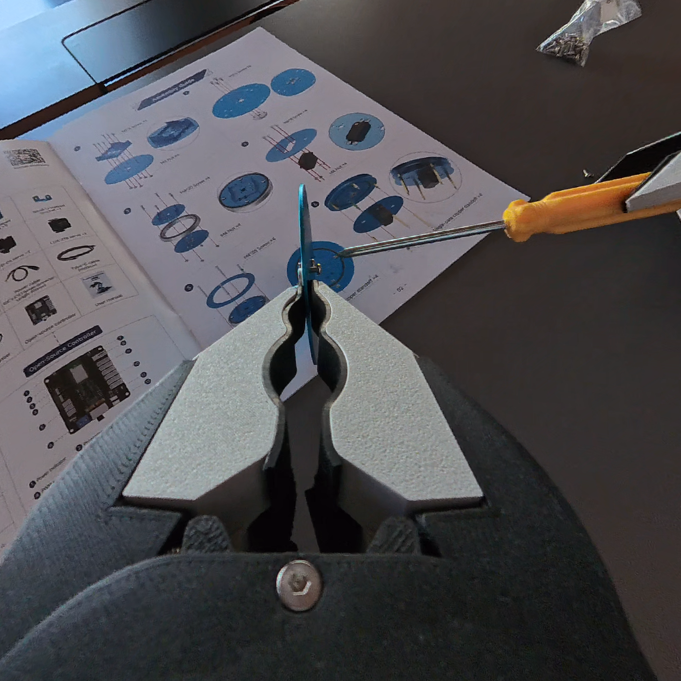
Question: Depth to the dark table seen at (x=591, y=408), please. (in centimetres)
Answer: 18.9 cm

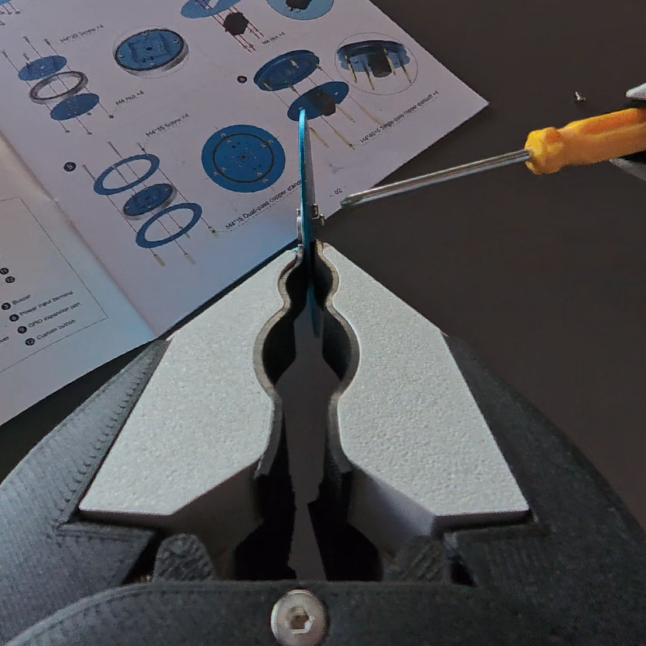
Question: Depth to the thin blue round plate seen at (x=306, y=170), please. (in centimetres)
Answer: 13.3 cm

